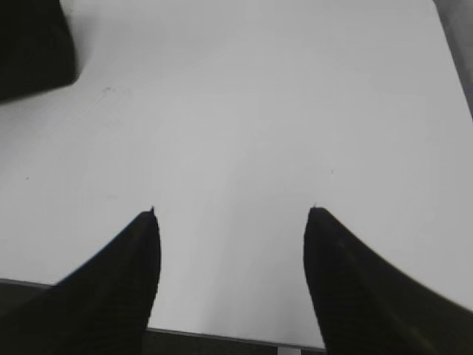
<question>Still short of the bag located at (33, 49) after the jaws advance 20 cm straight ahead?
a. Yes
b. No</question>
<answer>a</answer>
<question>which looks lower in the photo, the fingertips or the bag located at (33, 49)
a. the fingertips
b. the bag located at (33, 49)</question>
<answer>a</answer>
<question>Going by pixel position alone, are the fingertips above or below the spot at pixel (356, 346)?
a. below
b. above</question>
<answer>b</answer>
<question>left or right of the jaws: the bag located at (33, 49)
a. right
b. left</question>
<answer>b</answer>
